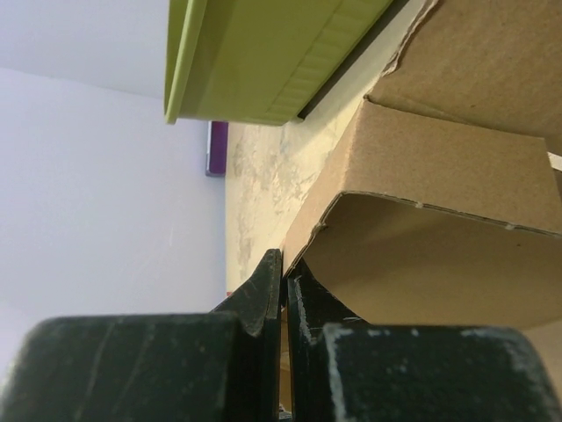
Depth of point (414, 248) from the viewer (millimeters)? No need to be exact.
148 millimetres
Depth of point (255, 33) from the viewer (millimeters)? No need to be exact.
281 millimetres
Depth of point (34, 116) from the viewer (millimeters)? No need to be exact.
724 millimetres
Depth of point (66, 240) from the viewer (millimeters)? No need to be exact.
700 millimetres
